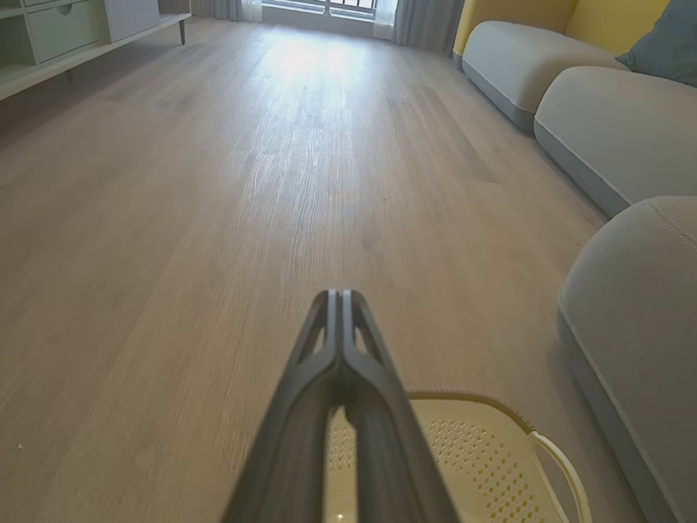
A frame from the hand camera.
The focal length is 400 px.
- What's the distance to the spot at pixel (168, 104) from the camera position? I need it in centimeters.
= 149.1
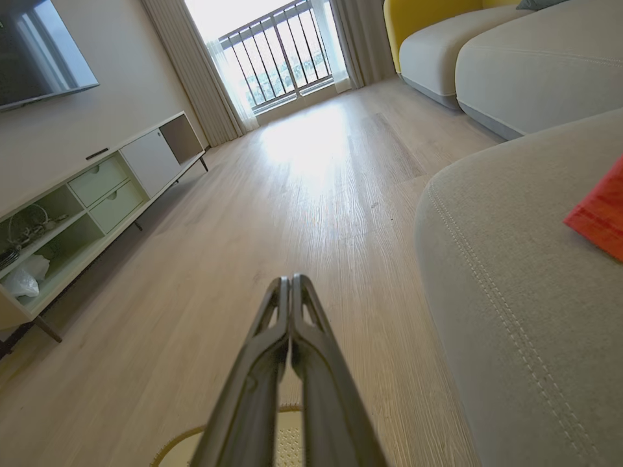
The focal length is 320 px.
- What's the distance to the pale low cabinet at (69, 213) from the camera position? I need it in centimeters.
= 138.9
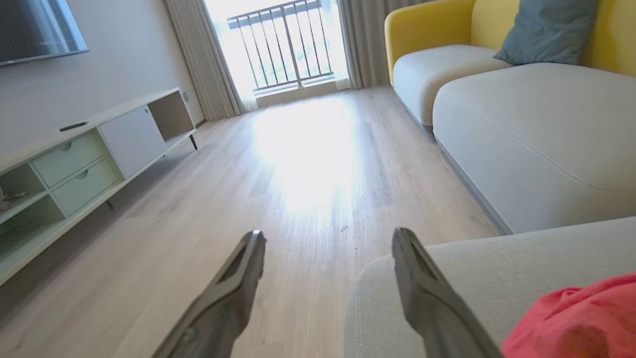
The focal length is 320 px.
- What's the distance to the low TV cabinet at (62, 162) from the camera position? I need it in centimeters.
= 145.6
